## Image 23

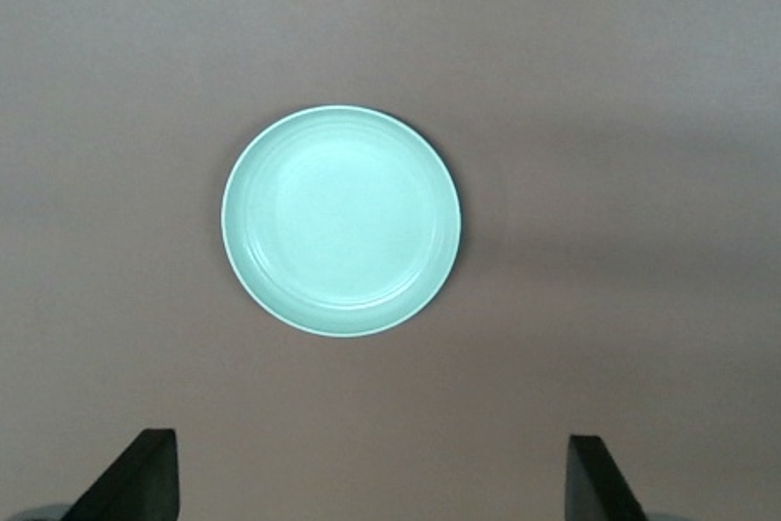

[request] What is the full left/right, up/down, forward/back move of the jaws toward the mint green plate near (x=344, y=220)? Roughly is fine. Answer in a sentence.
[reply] The move that takes the tool tip to the mint green plate near (x=344, y=220), in its own frame, is 5 cm to the left, 2 cm up and 41 cm forward.
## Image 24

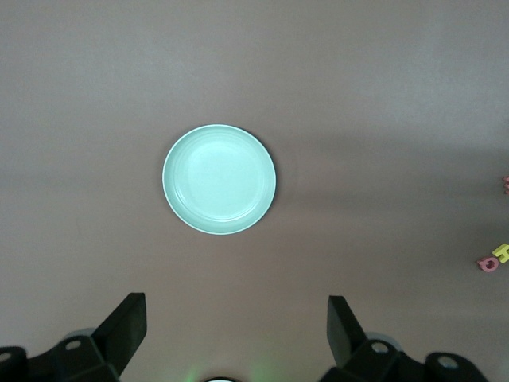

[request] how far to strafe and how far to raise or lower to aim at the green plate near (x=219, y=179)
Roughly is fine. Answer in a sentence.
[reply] For the TCP to aim directly at the green plate near (x=219, y=179), the required in-plane correction is 6 cm to the left and 5 cm up.
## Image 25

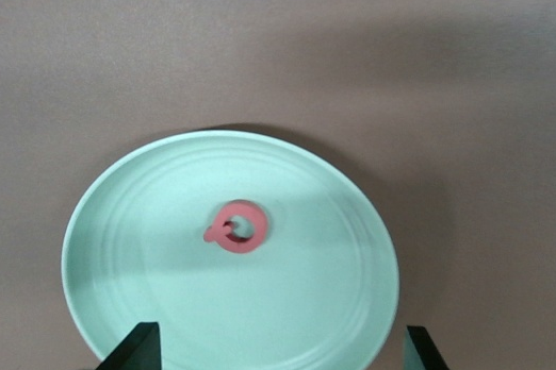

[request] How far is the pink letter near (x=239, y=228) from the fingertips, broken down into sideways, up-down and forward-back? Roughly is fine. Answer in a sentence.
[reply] To bring the fingertips to the pink letter near (x=239, y=228), the gripper must move 3 cm to the left, 3 cm up and 9 cm forward.
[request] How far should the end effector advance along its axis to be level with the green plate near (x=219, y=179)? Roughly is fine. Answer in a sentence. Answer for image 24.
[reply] The gripper's remaining advance to be level with the green plate near (x=219, y=179) is 40 cm.
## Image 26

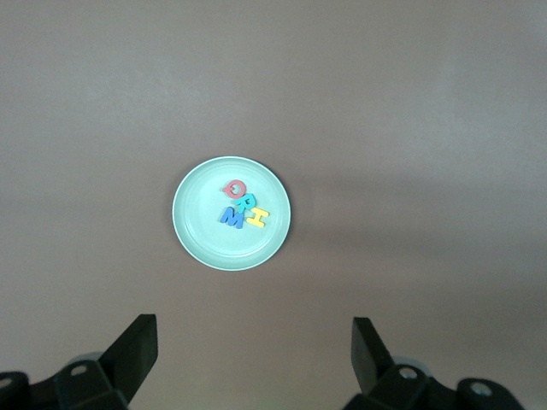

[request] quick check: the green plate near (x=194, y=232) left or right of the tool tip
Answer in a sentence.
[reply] To line up with the green plate near (x=194, y=232), the gripper must shift left.
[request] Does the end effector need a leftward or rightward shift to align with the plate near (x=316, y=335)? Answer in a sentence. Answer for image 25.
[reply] Relative to the end effector, the plate near (x=316, y=335) falls on the right.
